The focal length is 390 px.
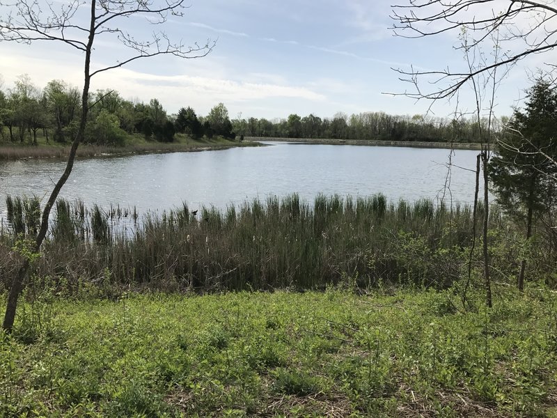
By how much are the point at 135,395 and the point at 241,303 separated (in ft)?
11.1

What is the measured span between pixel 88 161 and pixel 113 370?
3825 centimetres

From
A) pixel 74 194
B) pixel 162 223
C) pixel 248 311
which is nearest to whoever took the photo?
pixel 248 311

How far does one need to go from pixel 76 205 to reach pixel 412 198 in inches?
605

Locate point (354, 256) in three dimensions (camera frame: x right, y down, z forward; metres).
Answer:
(1.73, 1.07, 8.78)

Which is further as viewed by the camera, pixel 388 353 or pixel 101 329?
pixel 101 329

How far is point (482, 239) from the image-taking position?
6340 mm

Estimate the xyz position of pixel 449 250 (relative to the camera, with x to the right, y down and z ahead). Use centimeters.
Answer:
(312, 76, 707)

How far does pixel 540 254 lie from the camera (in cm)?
750

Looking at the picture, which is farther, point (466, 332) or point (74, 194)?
point (74, 194)

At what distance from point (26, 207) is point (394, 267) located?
11.4 meters

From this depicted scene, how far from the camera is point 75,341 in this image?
3.75m

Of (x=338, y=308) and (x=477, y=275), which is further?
(x=477, y=275)

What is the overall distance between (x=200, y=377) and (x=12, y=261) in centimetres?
632

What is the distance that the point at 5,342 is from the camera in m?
3.57

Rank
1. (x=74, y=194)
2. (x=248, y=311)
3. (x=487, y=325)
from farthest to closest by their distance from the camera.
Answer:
(x=74, y=194) → (x=248, y=311) → (x=487, y=325)

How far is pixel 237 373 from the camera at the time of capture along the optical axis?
3.01m

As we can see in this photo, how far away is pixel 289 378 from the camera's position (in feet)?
9.66

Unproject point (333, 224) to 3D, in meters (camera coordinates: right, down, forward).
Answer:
(1.50, 0.43, 10.60)

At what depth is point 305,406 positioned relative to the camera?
274 cm

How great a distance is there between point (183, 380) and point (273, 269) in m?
5.53

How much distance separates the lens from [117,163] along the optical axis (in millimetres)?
36344

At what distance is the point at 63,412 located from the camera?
2.61m
